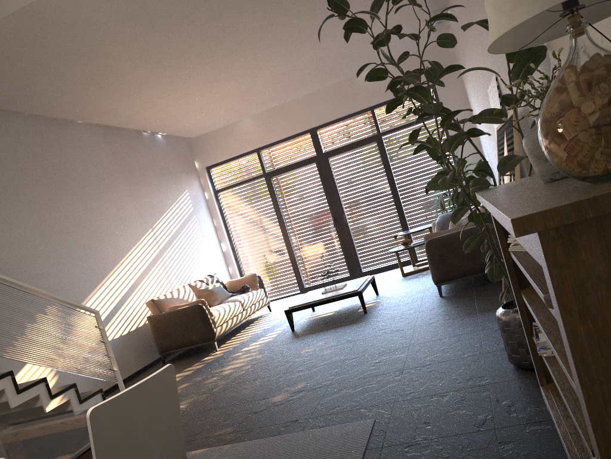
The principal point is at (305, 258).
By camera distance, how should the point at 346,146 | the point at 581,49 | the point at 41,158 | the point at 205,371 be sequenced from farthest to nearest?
the point at 346,146
the point at 41,158
the point at 205,371
the point at 581,49

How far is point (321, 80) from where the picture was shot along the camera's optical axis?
28.4 feet

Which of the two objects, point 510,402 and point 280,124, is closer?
point 510,402

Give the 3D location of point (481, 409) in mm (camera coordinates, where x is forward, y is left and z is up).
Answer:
(2954, -982, -843)

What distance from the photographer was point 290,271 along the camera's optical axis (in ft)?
33.9

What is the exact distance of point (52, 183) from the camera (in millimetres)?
6540

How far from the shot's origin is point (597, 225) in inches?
40.9

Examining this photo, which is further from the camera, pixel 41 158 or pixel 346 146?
pixel 346 146

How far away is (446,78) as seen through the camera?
350 inches

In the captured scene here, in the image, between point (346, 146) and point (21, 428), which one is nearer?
point (21, 428)

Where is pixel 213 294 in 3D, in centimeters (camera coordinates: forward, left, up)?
(821, 142, -56)

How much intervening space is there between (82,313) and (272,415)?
2340 millimetres

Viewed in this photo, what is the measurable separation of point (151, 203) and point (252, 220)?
93.0 inches

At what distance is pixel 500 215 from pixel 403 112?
333 inches

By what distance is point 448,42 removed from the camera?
351 centimetres

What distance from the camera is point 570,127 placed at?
1152 mm

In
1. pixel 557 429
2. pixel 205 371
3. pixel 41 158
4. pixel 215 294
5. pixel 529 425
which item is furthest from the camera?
pixel 215 294

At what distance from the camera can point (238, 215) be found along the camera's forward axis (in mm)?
10452

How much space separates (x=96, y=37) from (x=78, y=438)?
12.7ft

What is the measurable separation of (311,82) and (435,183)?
6029 mm

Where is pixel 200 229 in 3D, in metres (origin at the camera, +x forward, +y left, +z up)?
(9.83, 1.95, 0.55)

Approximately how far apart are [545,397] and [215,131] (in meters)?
8.63

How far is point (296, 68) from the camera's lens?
24.7 ft
